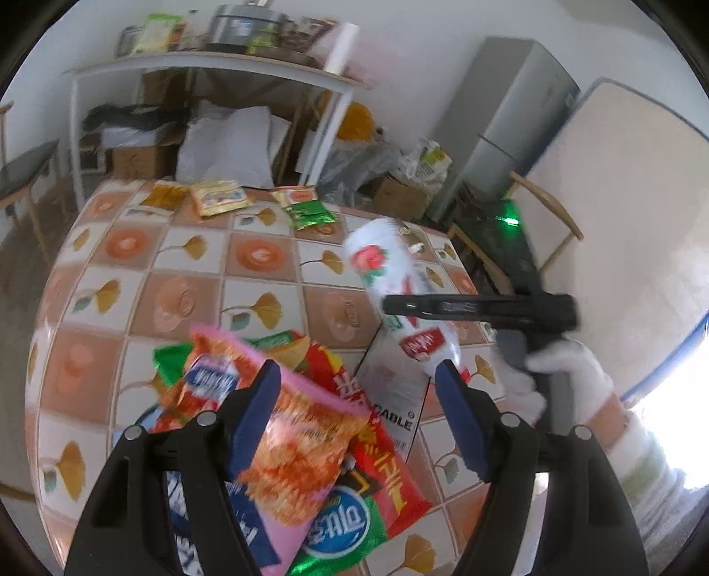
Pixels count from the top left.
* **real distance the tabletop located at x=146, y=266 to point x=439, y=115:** 90.2 inches
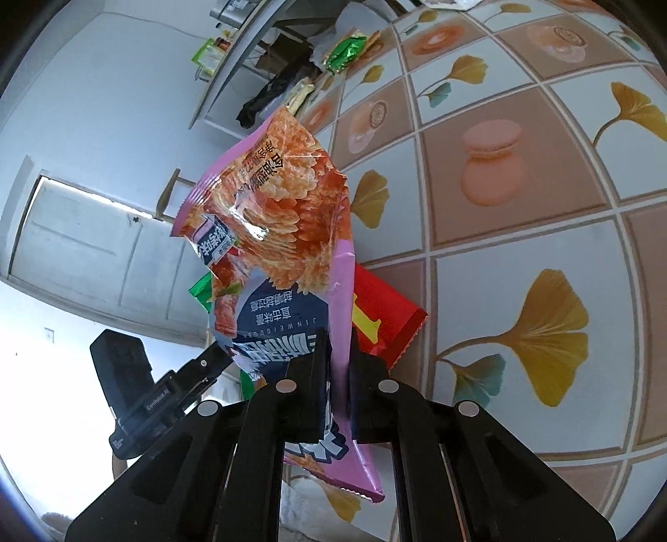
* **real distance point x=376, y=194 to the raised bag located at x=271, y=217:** 2.9 inches
